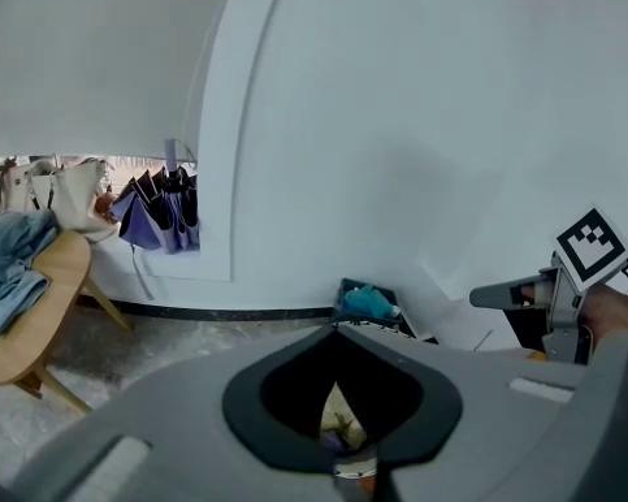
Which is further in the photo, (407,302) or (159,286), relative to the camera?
(407,302)

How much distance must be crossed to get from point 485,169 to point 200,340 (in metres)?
1.408

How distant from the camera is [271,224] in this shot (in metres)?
0.604

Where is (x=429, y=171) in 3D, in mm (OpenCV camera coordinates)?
(410, -282, 591)

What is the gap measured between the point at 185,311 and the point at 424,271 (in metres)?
1.102

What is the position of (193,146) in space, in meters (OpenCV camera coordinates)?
(-0.381, -0.313, 0.513)

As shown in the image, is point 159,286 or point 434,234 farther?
point 434,234

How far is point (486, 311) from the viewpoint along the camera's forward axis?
651mm

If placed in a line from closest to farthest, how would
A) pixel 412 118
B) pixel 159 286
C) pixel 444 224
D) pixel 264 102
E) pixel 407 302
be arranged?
1. pixel 264 102
2. pixel 412 118
3. pixel 159 286
4. pixel 444 224
5. pixel 407 302

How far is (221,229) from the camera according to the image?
1.814 ft

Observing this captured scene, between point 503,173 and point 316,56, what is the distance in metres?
0.815

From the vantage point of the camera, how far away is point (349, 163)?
52.6 centimetres

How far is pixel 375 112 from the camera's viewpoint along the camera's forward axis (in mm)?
439

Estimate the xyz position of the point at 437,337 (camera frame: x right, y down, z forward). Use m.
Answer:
(0.643, 0.476, 0.893)

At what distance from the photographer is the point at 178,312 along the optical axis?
744 mm

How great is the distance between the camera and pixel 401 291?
3.413 ft

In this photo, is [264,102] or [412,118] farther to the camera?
[412,118]

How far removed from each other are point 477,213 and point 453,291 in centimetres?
37.5

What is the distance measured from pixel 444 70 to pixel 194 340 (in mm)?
1305

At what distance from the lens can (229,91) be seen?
0.339m

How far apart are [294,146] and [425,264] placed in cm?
83.4

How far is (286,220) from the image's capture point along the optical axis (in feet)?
1.991

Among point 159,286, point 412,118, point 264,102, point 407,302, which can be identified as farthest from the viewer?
point 407,302
